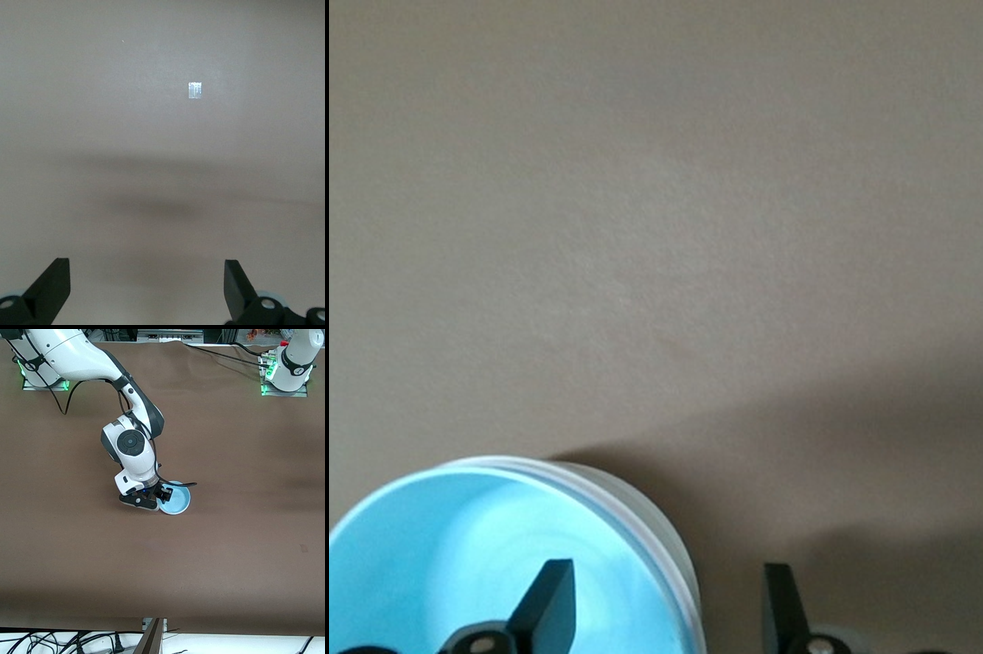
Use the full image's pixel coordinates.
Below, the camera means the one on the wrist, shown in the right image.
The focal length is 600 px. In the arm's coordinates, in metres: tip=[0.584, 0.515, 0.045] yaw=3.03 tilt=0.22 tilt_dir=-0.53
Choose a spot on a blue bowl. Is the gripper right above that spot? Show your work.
Blue bowl: pixel (443, 606)
Where the gripper would land: (671, 594)
Gap right in the image ≈ -0.090 m
Gap up in the image ≈ -0.021 m
Image right, in the arm's axes = (cos(yaw), sin(yaw)) = (cos(3.03), sin(3.03)) = (-0.994, 0.111)
Image up, in the arm's axes = (-sin(yaw), cos(yaw)) = (-0.111, -0.994)
Move = gap right * image right + gap up * image up = -0.090 * (-0.994, 0.111) + (-0.021) * (-0.111, -0.994) = (0.092, 0.011) m
New position = tip + move = (0.584, 0.515) + (0.092, 0.011) = (0.676, 0.526) m
Distance to move = sqrt(0.092^2 + 0.011^2) = 0.093 m
Lined up (within 0.02 m)? 0.093 >= 0.02, so no
